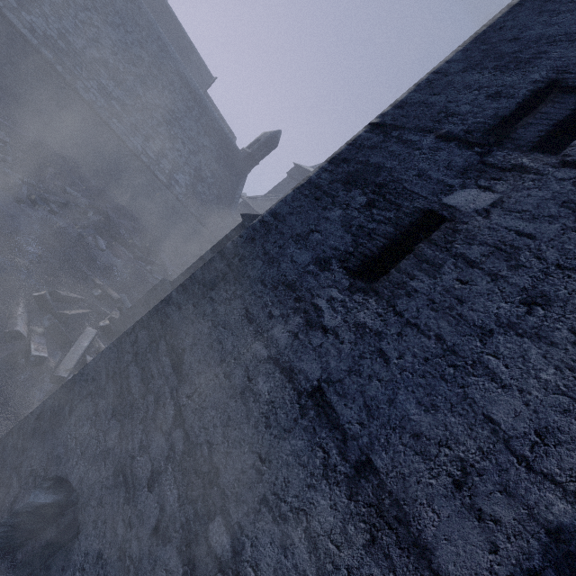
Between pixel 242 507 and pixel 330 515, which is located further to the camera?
pixel 242 507

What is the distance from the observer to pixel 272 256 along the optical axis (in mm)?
2996

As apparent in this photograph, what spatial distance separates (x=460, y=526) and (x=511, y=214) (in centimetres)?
193

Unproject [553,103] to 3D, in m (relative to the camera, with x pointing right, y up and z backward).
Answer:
(2.21, 1.55, -2.41)

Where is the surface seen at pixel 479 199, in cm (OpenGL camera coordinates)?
(148, 68, -222)

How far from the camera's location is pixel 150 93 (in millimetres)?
17734

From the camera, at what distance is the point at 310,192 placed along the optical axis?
3.32 m

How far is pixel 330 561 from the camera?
1.46 metres

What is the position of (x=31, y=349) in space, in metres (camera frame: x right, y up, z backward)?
(-4.23, -1.02, -4.74)

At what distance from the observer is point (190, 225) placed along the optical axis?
2041cm

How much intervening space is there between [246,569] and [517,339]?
1.98 metres

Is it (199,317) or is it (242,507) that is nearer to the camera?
(242,507)

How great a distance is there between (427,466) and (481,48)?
14.4 ft

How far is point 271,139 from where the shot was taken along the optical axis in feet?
83.3

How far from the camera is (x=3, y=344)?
15.3 ft

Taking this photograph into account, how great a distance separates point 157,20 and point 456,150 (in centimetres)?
3632

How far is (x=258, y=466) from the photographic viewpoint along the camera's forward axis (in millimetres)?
1885

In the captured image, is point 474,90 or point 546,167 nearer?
point 546,167

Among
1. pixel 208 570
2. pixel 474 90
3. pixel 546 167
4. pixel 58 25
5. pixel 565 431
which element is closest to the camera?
pixel 565 431

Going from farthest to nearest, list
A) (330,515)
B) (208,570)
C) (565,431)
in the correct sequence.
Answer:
(208,570) → (330,515) → (565,431)

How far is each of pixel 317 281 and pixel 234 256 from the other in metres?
1.21

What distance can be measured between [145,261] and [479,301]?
45.1 ft

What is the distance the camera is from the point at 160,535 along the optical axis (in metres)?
1.93
